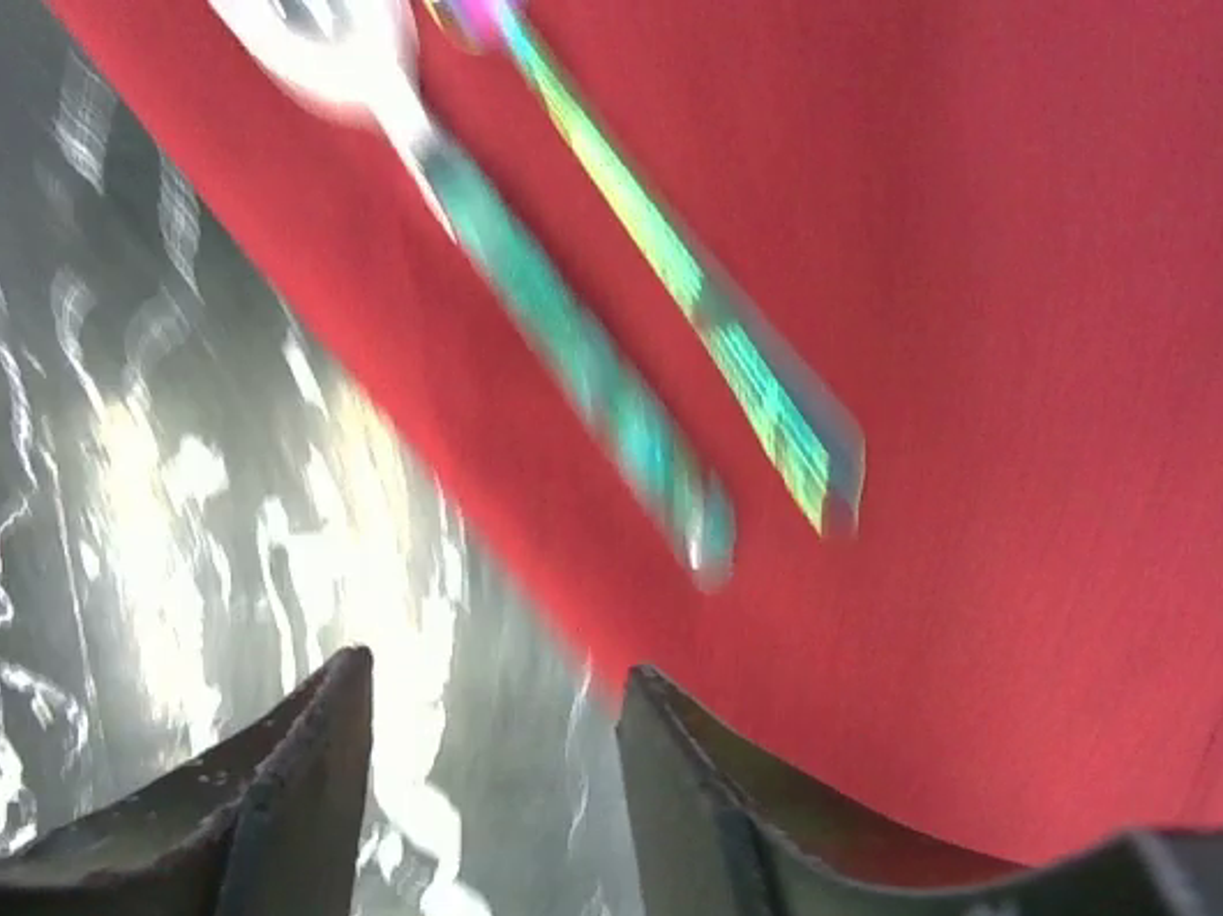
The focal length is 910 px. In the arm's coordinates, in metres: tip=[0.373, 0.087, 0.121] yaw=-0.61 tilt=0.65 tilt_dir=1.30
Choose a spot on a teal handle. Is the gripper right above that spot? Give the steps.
Teal handle: pixel (610, 393)
Where the gripper would land: (585, 538)
Error right in the picture ≈ 0.006 m
Error up in the picture ≈ 0.038 m
Picture right, in the arm's axes = (cos(yaw), sin(yaw)) = (cos(-0.61), sin(-0.61)) = (0.820, -0.573)
Picture up, in the arm's axes = (-sin(yaw), cos(yaw)) = (0.573, 0.820)
Move = error right * picture right + error up * picture up = 0.006 * (0.820, -0.573) + 0.038 * (0.573, 0.820) = (0.027, 0.028) m
New position = tip + move = (0.373, 0.087) + (0.027, 0.028) = (0.400, 0.115) m
Distance to move = sqrt(0.027^2 + 0.028^2) = 0.039 m
Lined up (within 0.02 m)? 0.039 >= 0.02, so no
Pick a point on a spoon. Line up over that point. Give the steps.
Spoon: pixel (342, 56)
Where the gripper would land: (585, 538)
Error right in the picture ≈ -0.061 m
Error up in the picture ≈ 0.121 m
Picture right, in the arm's axes = (cos(yaw), sin(yaw)) = (cos(-0.61), sin(-0.61)) = (0.820, -0.573)
Picture up, in the arm's axes = (-sin(yaw), cos(yaw)) = (0.573, 0.820)
Move = error right * picture right + error up * picture up = -0.061 * (0.820, -0.573) + 0.121 * (0.573, 0.820) = (0.019, 0.134) m
New position = tip + move = (0.373, 0.087) + (0.019, 0.134) = (0.392, 0.221) m
Distance to move = sqrt(0.019^2 + 0.134^2) = 0.135 m
Lined up already (within 0.02 m)? 0.135 >= 0.02, so no
